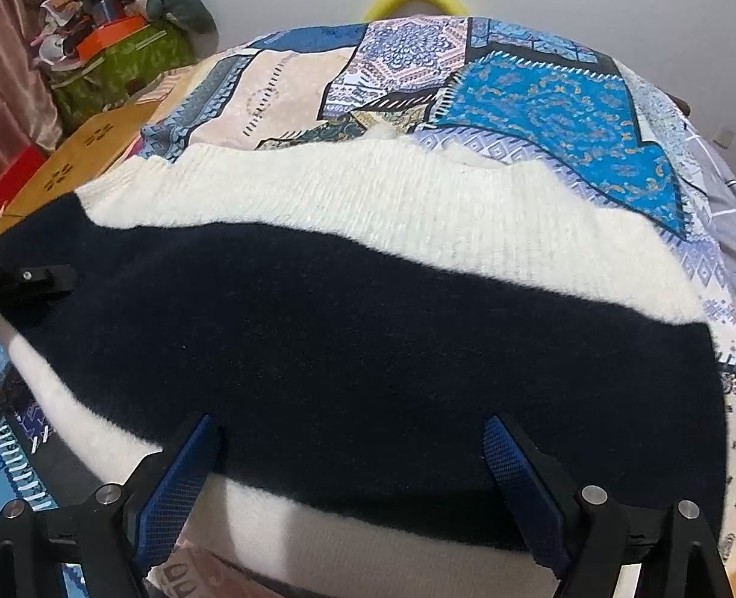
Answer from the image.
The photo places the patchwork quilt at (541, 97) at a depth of 36.0 cm.
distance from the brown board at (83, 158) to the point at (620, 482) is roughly 85.6 cm
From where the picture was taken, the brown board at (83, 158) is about 53.9 cm away.
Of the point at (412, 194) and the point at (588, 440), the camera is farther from the point at (412, 194).
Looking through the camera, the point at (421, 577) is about 8.2 cm away.
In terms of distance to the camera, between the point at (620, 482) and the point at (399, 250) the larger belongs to the point at (399, 250).
